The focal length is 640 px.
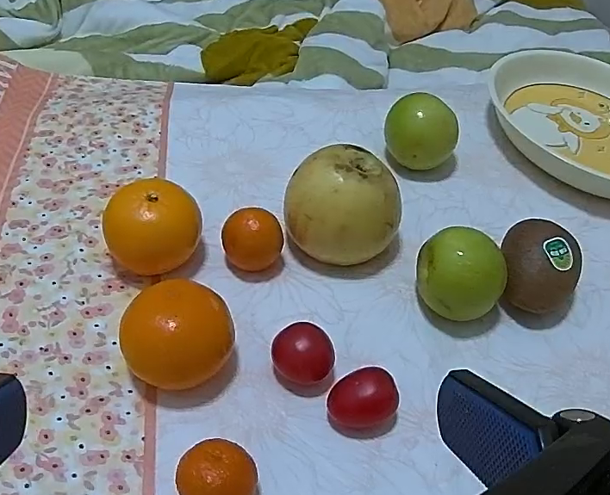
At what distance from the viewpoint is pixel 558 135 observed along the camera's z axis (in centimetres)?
50.8

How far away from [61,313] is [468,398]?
10.96 inches

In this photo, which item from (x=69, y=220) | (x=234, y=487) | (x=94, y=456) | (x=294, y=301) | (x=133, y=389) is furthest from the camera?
(x=69, y=220)

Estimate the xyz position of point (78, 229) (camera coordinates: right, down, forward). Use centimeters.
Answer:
(-14.6, -1.1, 40.0)

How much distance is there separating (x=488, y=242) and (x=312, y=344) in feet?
0.382

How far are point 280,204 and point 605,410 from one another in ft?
0.805

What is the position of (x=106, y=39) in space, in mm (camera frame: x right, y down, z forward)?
(-313, -335, 958)

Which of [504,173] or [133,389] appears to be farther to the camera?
[504,173]

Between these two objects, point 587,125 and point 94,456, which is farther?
point 587,125

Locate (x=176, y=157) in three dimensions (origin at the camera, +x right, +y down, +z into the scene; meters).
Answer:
(-0.094, -0.066, 0.462)

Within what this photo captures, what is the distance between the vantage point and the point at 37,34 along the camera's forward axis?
95.0 centimetres

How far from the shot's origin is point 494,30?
1.055 meters

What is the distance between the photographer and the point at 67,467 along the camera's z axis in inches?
11.21

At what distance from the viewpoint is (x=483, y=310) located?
0.351m

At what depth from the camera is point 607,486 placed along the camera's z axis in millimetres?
93

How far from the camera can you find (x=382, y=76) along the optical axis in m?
0.898

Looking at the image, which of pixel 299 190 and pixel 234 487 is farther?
pixel 299 190

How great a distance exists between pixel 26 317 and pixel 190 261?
0.105 metres

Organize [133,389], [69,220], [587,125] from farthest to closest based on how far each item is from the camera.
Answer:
[587,125]
[69,220]
[133,389]

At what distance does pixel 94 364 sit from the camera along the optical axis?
0.329 metres

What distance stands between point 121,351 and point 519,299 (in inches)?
8.82

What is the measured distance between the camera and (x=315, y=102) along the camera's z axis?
523 millimetres

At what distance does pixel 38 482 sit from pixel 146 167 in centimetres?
24.6
